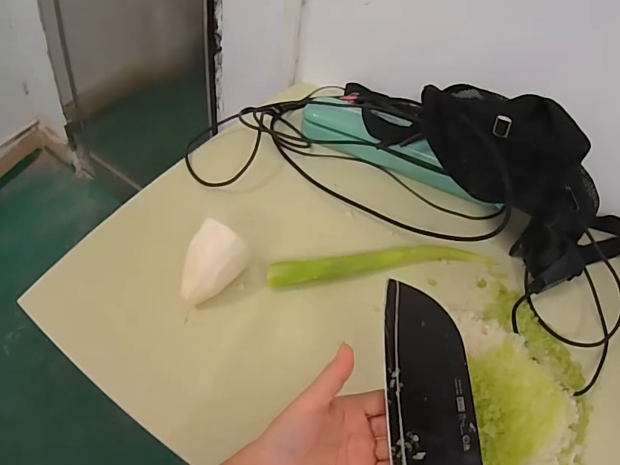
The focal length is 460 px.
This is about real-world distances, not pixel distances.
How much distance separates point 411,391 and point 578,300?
32.4cm

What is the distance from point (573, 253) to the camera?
50.9 cm

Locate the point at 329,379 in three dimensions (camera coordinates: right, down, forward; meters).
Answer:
(0.012, 0.100, 0.301)

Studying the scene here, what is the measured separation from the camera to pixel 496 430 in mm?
356

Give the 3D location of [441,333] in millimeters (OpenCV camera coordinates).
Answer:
(101, 78, 337)

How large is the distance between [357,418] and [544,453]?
0.616 feet

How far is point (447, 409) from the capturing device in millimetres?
301

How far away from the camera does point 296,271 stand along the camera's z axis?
487mm

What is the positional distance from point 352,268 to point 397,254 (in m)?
0.059

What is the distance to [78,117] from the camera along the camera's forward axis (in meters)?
1.420

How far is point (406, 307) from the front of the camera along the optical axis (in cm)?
35.6

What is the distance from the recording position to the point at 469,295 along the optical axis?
0.495m

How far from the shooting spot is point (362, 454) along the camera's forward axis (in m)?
0.301

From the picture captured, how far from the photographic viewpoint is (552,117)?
0.469m

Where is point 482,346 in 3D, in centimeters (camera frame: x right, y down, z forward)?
(16.9, 11.1, 41.7)
